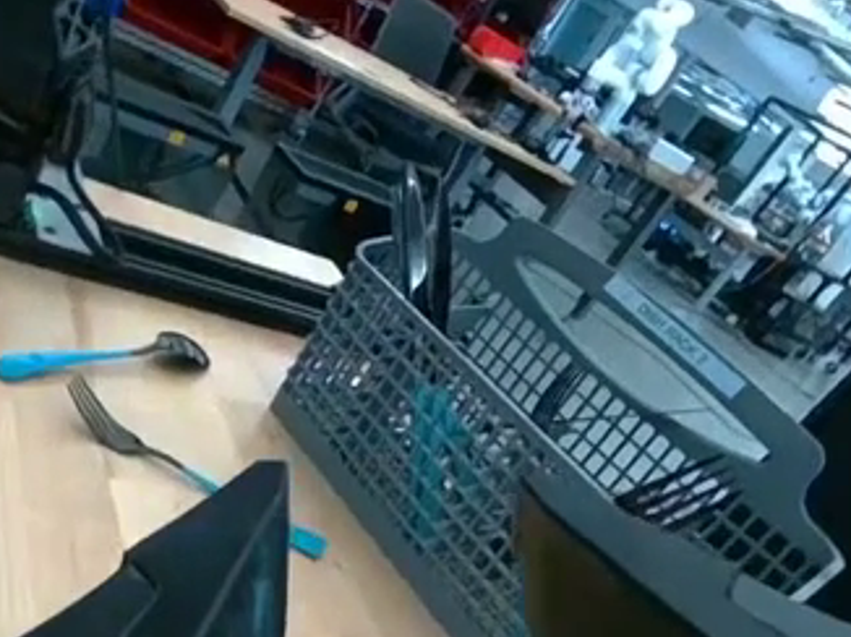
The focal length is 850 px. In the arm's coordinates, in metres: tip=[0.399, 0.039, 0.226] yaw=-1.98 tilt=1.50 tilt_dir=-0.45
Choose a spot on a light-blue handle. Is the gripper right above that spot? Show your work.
Light-blue handle: at (16, 366)
Where the gripper would land: below the picture
Gap right in the picture ≈ -0.101 m
Gap up in the picture ≈ 0.338 m
Picture right, in the arm's axes = (cos(yaw), sin(yaw)) = (cos(-1.98), sin(-1.98)) = (-0.398, -0.917)
Picture up, in the arm's axes = (-sin(yaw), cos(yaw)) = (0.917, -0.398)
Move = gap right * picture right + gap up * picture up = -0.101 * (-0.398, -0.917) + 0.338 * (0.917, -0.398) = (0.350, -0.042) m
Goal = tip + move = (0.399, 0.039) + (0.350, -0.042) = (0.749, -0.003) m
Length of the move = sqrt(0.350^2 + (-0.042)^2) = 0.353 m
Lined up (within 0.02 m)? 0.353 >= 0.02, so no
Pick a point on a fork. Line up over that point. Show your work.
Fork: at (110, 432)
Where the gripper would land: below the picture
Gap right in the picture ≈ -0.038 m
Gap up in the picture ≈ 0.319 m
Picture right, in the arm's axes = (cos(yaw), sin(yaw)) = (cos(-1.98), sin(-1.98)) = (-0.398, -0.917)
Picture up, in the arm's axes = (-sin(yaw), cos(yaw)) = (0.917, -0.398)
Move = gap right * picture right + gap up * picture up = -0.038 * (-0.398, -0.917) + 0.319 * (0.917, -0.398) = (0.308, -0.092) m
Goal = tip + move = (0.399, 0.039) + (0.308, -0.092) = (0.707, -0.053) m
Length of the move = sqrt(0.308^2 + (-0.092)^2) = 0.321 m
Lined up to begin with (within 0.02 m)? 0.321 >= 0.02, so no
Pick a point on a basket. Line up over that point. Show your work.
Basket: at (429, 419)
Where the gripper would land: below the picture
Gap right in the picture ≈ 0.131 m
Gap up in the picture ≈ 0.344 m
Picture right, in the arm's axes = (cos(yaw), sin(yaw)) = (cos(-1.98), sin(-1.98)) = (-0.398, -0.917)
Picture up, in the arm's axes = (-sin(yaw), cos(yaw)) = (0.917, -0.398)
Move = gap right * picture right + gap up * picture up = 0.131 * (-0.398, -0.917) + 0.344 * (0.917, -0.398) = (0.263, -0.257) m
Goal = tip + move = (0.399, 0.039) + (0.263, -0.257) = (0.662, -0.218) m
Length of the move = sqrt(0.263^2 + (-0.257)^2) = 0.368 m
Lined up to begin with (within 0.02 m)? 0.368 >= 0.02, so no
